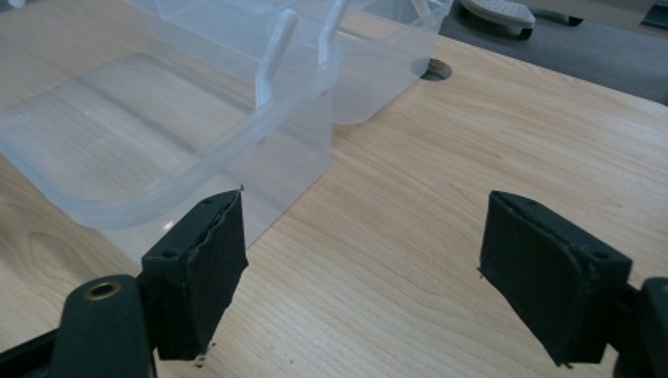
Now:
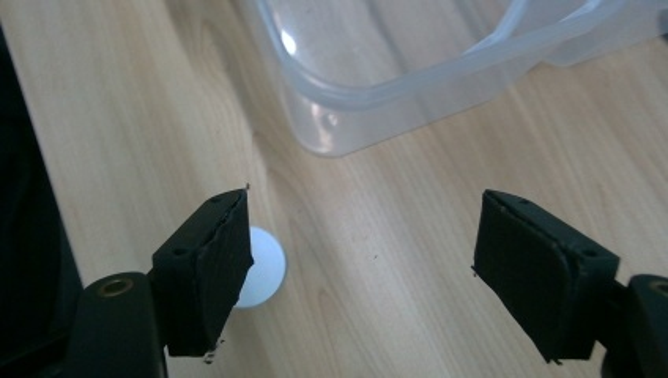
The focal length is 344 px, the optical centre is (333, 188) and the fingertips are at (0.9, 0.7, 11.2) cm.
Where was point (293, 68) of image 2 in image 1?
[83, 208]
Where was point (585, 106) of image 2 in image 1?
[401, 138]
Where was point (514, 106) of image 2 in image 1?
[348, 164]
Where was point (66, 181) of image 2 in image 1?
out of view
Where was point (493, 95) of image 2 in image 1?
[328, 165]
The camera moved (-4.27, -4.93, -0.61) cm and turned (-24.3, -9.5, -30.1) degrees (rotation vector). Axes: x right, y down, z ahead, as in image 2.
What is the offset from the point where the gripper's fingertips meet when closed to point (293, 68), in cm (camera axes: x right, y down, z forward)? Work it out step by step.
Match in image 1: (83, 208)
Lens distortion: small
With the camera's turn undone = (83, 208) rotated by (24.3, 9.5, 30.1) degrees = (194, -56)
Parallax in y = -56 − 68 = -124 px
Pixels from centre = -56 − 188 = -244 px
Depth = (focal length × move down − pixels from centre × move ahead) / parallax = (344 × (-4.93) − (-244) × (-0.61)) / (-124) = (-1695.92 − 148.84) / (-124) = -1844.76 / (-124) = 14.9 cm
Right of the camera = (x − centre x) × depth / focal length = (293 − 333) × 14.9 / 344 = -1.7 cm
Down from the camera = (y − centre y) × depth / focal length = (68 − 188) × 14.9 / 344 = -5.2 cm
Offset = (right, down, depth) − fingertips = (-1.7, -5.2, 14.9) − (0.9, 0.7, 11.2) = (-2.6, -5.9, 3.7) cm
If I closed now, would that point be between the fingertips? no
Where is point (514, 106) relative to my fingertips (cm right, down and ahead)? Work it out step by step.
Match in image 1: (348, 164)
Lens distortion: small
With the camera's turn undone = (348, 164) rotated by (24.3, 9.5, 30.1) degrees = (463, 37)
Parallax in y = 37 − 106 = -69 px
Pixels from centre = 37 − 188 = -151 px
Depth = (focal length × move down − pixels from centre × move ahead) / parallax = (344 × (-4.93) − (-151) × (-0.61)) / (-69) = (-1695.92 − 92.11) / (-69) = -1788.03 / (-69) = 25.9 cm
Right of the camera ≈ 13.8 cm
Down from the camera ≈ -6.3 cm
Offset = (right, down, depth) − fingertips = (13.8, -6.3, 25.9) − (0.9, 0.7, 11.2) = (12.9, -7.0, 14.7) cm
If I closed now, would that point be between the fingertips? no
